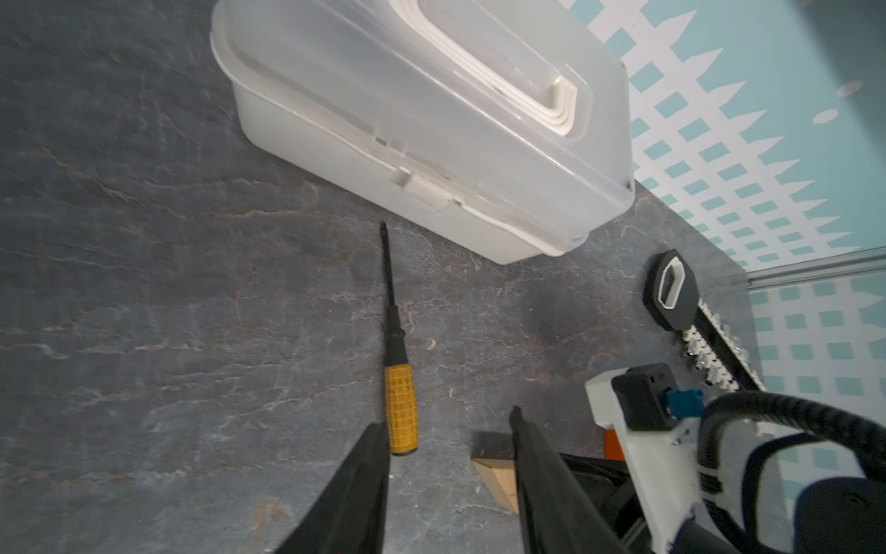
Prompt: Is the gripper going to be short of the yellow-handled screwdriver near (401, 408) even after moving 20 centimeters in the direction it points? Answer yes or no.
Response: No.

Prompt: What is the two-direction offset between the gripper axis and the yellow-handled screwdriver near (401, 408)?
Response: 3.1 centimeters left; 8.8 centimeters down.

